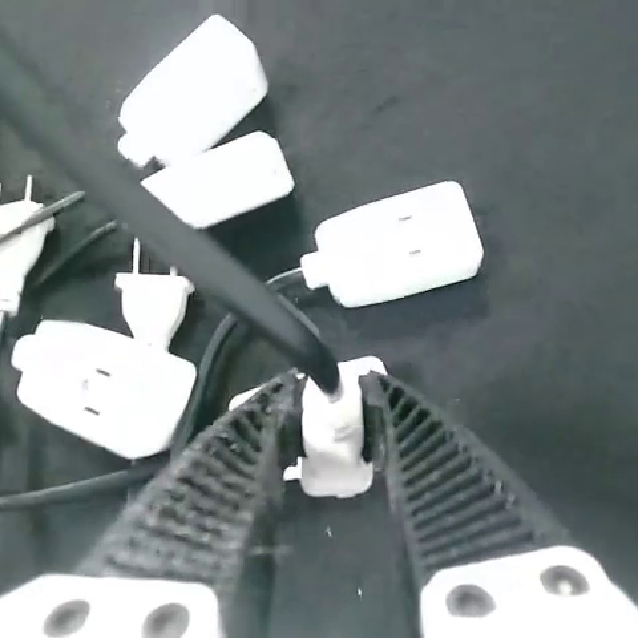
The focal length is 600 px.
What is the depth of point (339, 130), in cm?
22.6
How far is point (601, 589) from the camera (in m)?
0.076
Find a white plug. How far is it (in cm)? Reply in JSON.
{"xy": [153, 299], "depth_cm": 19.7}
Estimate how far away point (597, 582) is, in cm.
7.7
